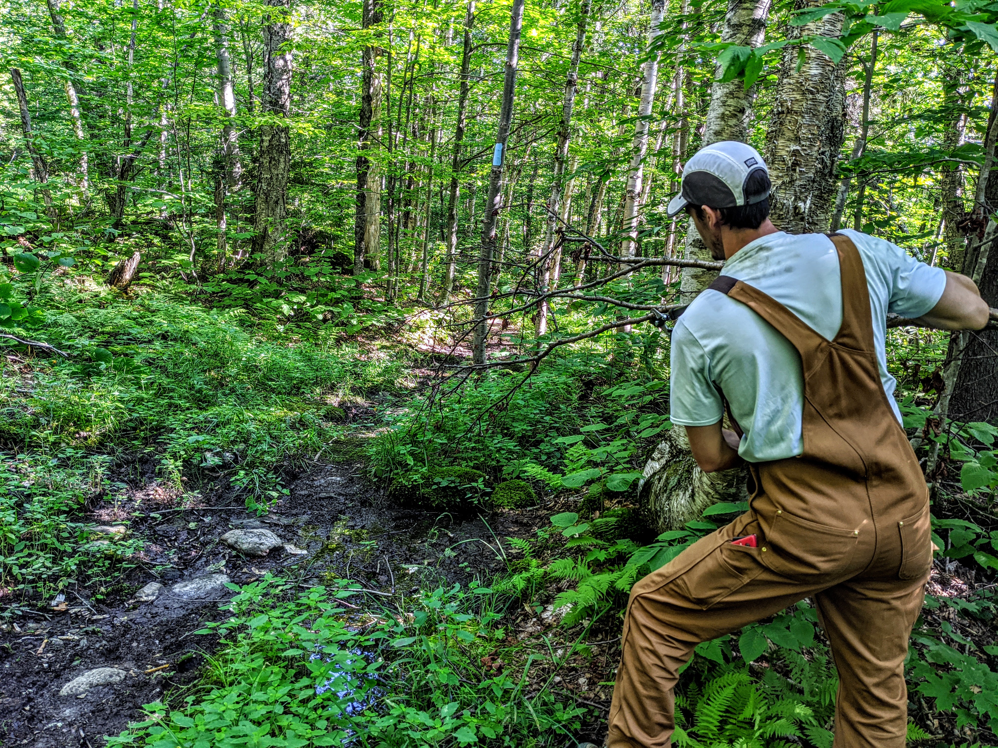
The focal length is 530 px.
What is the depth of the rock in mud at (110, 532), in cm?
421.9
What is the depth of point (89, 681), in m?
2.93
